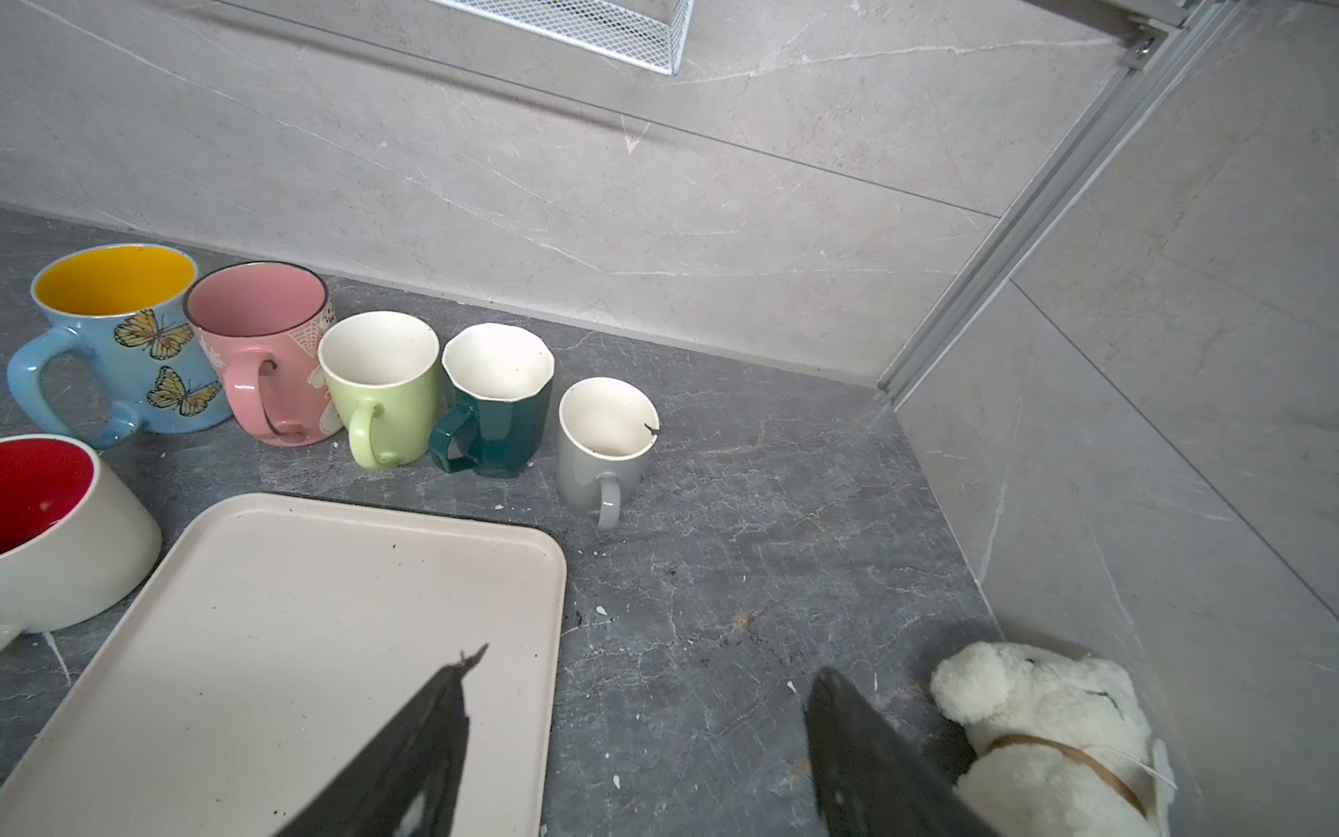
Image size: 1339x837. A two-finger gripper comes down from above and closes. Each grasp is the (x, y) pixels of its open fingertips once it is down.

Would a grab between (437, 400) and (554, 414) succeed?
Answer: Yes

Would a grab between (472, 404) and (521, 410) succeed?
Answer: No

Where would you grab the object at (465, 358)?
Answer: [[438, 396], [554, 409]]

